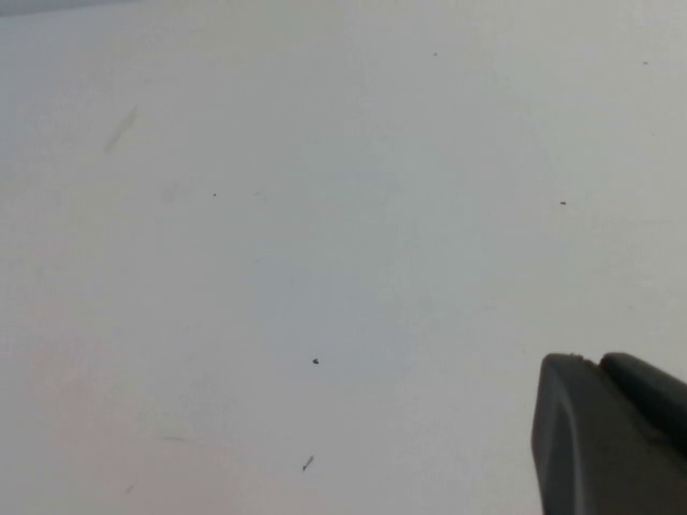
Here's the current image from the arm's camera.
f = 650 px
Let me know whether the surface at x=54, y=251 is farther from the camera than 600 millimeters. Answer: nope
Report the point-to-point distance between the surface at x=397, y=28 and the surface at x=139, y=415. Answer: around 353 millimeters
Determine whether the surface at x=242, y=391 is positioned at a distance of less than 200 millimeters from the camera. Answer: nope
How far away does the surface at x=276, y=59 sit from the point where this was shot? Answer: around 479 millimeters
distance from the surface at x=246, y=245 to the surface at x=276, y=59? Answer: around 193 millimeters
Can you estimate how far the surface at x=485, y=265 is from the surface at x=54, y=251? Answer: around 228 millimeters
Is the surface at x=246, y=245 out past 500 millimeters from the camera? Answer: nope
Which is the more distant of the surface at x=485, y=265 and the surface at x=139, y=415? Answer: the surface at x=485, y=265
